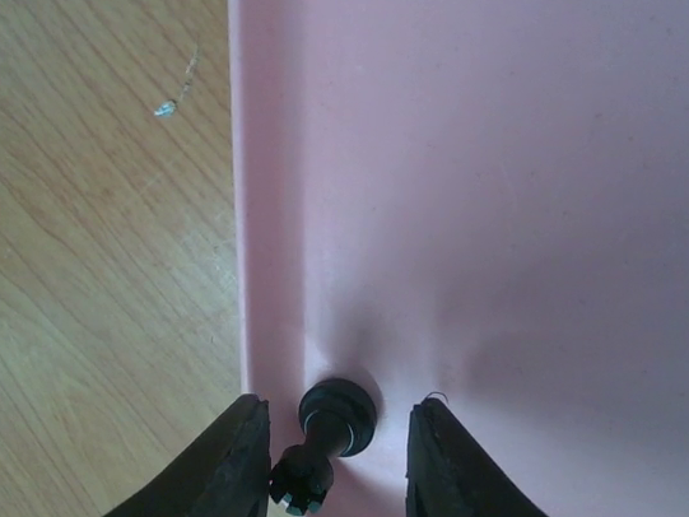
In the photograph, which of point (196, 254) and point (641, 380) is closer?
point (641, 380)

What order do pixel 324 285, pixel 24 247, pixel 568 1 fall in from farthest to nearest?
1. pixel 24 247
2. pixel 324 285
3. pixel 568 1

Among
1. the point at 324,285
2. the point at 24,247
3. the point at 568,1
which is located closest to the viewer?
the point at 568,1

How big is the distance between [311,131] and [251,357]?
0.048 meters

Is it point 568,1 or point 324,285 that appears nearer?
point 568,1

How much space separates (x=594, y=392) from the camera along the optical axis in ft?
0.313

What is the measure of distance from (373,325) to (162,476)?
0.054 metres

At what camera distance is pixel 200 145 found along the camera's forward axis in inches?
4.40

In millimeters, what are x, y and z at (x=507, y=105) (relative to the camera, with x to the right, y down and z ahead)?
(29, -27, 88)

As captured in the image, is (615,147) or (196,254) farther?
(196,254)

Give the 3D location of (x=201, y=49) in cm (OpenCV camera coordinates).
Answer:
(-3.1, -4.5, 10.6)

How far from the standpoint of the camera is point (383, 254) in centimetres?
10.2

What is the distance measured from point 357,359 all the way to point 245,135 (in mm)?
53

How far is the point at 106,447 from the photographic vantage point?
5.73 inches

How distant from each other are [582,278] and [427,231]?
0.029 metres

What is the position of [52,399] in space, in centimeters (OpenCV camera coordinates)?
(-8.7, 4.2, 14.8)

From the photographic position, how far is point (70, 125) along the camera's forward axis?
0.399ft

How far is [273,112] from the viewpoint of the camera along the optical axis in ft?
0.320

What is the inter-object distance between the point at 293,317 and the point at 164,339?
0.132ft

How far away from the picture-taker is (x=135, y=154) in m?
0.118

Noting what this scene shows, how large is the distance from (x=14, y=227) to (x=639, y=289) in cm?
15.2

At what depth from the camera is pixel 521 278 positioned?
0.310 ft

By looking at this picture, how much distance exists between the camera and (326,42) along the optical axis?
0.095m
